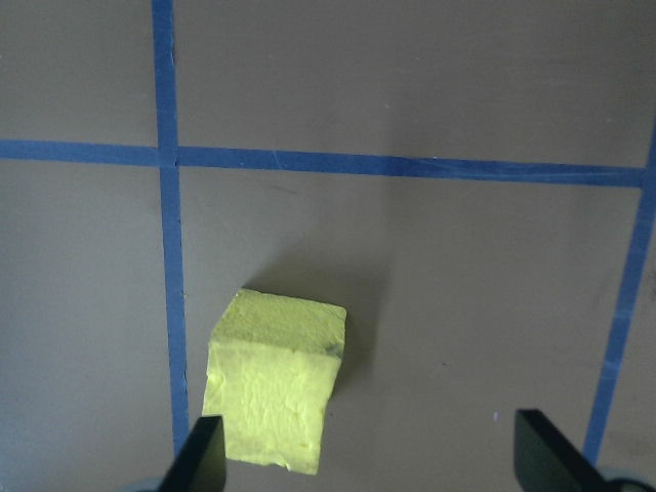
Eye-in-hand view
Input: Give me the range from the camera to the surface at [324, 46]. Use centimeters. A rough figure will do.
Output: The surface at [324, 46] sits about 22 centimeters away.
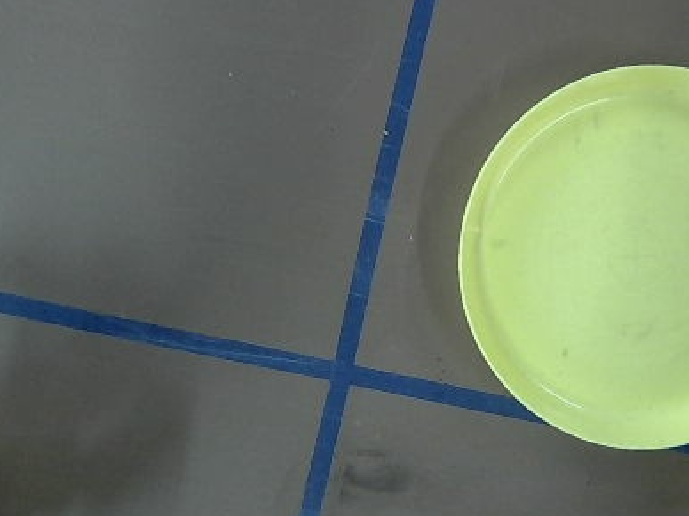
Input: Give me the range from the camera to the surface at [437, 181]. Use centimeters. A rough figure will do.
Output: The surface at [437, 181] sits about 40 centimeters away.
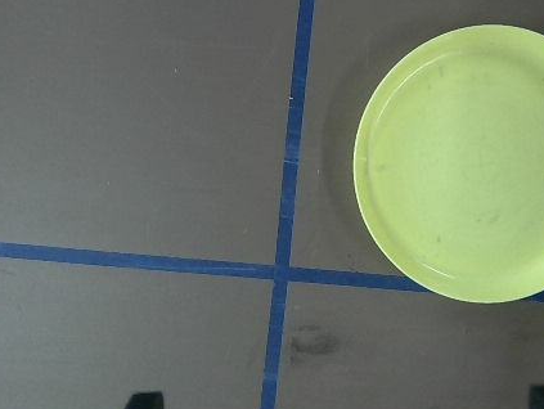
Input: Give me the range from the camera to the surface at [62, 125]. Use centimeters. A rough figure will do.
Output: The surface at [62, 125] sits about 40 centimeters away.
